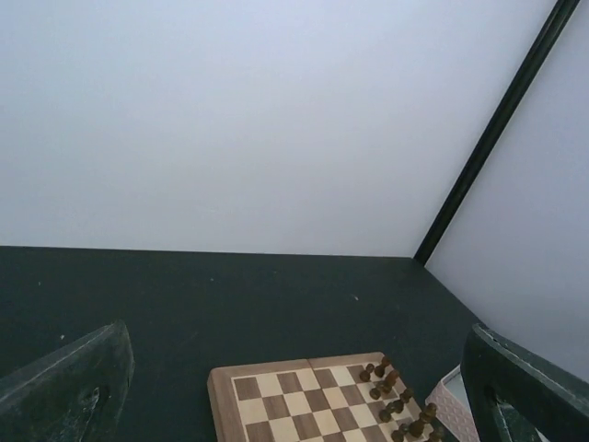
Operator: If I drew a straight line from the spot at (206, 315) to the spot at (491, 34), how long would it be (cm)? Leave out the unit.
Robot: 80.1
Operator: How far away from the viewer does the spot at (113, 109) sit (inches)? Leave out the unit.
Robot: 21.7
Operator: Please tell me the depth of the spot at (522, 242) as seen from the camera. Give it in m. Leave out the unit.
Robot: 0.819
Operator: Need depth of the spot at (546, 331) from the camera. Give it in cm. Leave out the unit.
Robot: 76.3
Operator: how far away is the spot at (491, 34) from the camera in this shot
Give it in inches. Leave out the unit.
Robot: 29.7
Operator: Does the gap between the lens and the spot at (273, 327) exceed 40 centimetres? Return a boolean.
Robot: True
